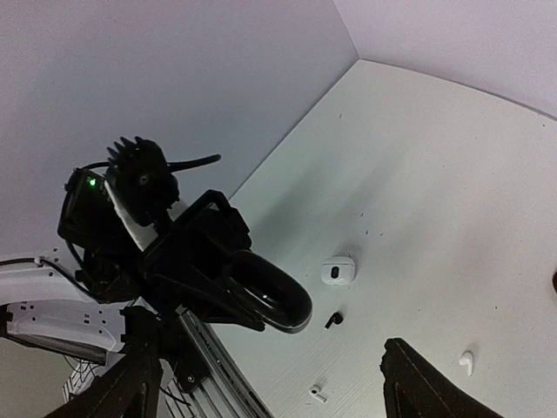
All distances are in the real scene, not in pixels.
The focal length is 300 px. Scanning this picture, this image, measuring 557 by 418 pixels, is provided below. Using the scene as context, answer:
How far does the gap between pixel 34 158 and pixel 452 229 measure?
69.7cm

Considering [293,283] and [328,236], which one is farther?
[328,236]

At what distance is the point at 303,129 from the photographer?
2.233 feet

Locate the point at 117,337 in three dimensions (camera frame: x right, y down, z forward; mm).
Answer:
(-248, 204, 405)

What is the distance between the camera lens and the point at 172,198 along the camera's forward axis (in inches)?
7.57

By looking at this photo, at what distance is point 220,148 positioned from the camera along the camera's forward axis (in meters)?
0.62

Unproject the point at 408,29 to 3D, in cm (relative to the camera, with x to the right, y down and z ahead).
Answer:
(28.9, -38.2, 51.1)

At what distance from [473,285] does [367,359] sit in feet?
0.61

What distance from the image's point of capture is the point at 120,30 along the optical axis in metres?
0.39

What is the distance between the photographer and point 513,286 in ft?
1.02

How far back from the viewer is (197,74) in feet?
1.68

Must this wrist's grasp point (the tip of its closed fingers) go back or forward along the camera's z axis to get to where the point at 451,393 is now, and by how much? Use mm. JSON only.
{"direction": "back", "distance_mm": 37}

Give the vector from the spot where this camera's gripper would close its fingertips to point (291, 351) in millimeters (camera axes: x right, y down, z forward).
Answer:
(31, 175, 349)

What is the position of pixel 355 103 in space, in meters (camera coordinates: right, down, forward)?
(0.189, -0.242, 0.635)

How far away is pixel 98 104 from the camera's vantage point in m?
0.43

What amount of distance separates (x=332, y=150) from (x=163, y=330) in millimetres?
486

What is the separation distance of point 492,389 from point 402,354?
1.180ft

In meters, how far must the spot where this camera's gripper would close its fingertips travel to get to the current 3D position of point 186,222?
0.15

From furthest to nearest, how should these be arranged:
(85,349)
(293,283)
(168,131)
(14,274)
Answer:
(85,349) > (168,131) > (14,274) > (293,283)

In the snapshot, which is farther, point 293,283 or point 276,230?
point 276,230

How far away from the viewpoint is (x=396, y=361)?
7.9 cm

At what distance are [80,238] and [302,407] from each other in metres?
0.38

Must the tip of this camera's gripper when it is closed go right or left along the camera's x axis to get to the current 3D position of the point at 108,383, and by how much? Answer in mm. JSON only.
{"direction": "left", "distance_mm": 44}

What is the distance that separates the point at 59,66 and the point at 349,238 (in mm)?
564

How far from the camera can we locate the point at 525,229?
1.090ft

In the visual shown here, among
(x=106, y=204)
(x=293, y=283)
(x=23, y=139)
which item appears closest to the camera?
(x=293, y=283)

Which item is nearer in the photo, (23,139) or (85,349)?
(23,139)
